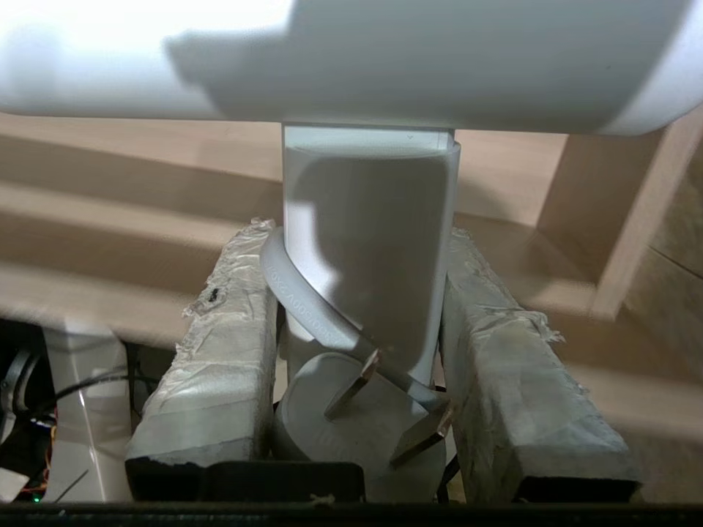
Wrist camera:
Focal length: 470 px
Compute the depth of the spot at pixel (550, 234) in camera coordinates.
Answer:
approximately 38.1 cm
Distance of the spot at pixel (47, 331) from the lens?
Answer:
approximately 49.0 cm
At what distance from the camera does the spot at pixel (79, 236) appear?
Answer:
approximately 29.0 cm
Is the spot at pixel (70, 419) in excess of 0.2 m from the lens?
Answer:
yes
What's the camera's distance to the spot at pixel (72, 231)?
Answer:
approximately 29.3 cm
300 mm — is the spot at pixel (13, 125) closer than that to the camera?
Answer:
no
